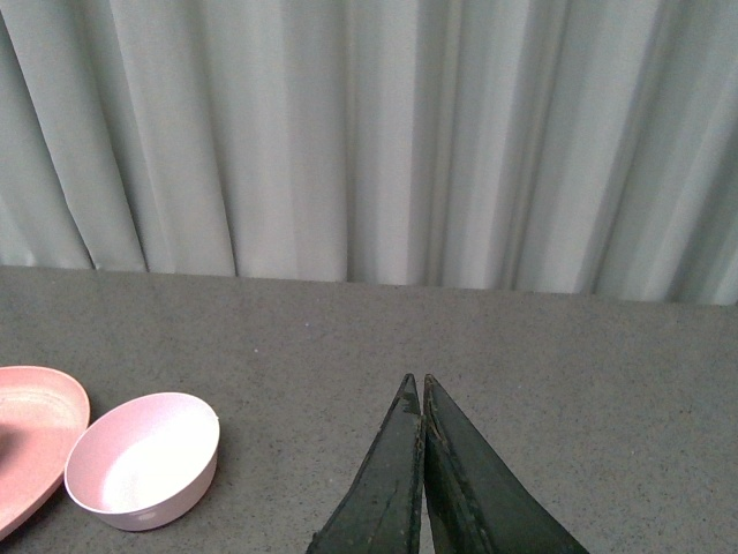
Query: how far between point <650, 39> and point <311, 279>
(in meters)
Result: Looks like 0.533 meters.
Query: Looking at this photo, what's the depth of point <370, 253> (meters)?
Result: Close to 0.711 meters.
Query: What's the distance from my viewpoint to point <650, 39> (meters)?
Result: I'd say 0.523 meters.
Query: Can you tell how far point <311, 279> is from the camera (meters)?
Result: It's 0.716 meters away.
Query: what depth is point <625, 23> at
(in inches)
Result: Around 20.5 inches.
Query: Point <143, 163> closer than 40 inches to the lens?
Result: yes
